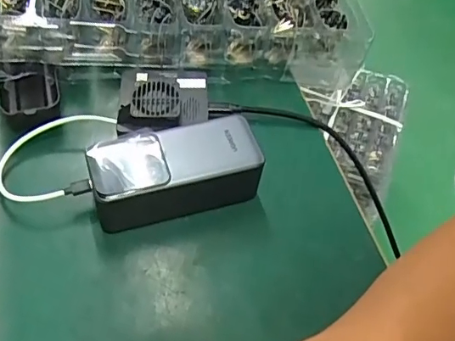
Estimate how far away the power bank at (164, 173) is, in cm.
39.5
